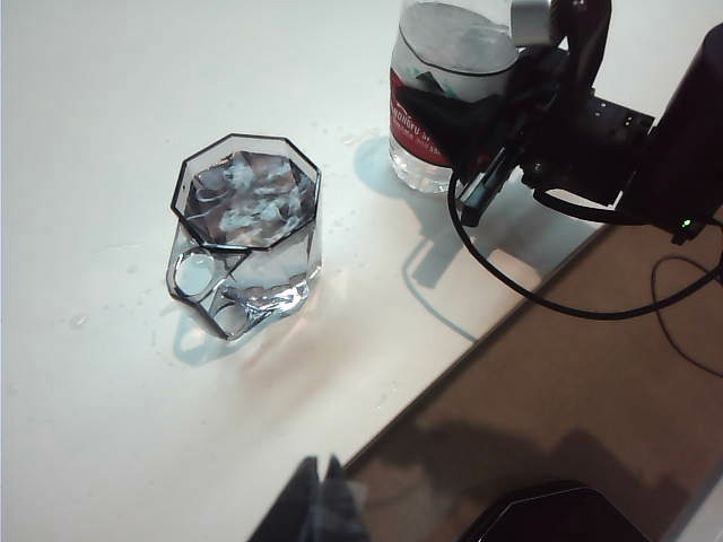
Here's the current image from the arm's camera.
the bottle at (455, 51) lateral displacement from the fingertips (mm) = right 55
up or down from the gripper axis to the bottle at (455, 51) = up
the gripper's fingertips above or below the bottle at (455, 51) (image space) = below
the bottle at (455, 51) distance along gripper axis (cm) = 25.6
